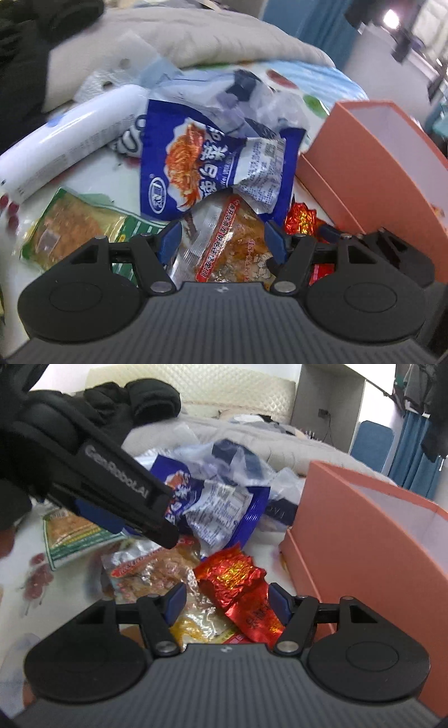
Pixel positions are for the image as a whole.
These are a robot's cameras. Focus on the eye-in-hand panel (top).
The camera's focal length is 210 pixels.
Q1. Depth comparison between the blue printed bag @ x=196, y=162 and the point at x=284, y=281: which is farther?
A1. The blue printed bag @ x=196, y=162.

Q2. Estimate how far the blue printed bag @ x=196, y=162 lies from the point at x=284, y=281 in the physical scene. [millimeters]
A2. 138 millimeters.

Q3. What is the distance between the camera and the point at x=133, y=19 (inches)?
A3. 12.2 inches.

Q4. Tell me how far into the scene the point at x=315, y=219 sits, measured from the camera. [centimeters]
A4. 19.7 centimeters.

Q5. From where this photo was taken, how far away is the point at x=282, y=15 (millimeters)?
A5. 1206 millimeters.

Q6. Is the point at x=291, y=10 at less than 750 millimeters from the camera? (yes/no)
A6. No.

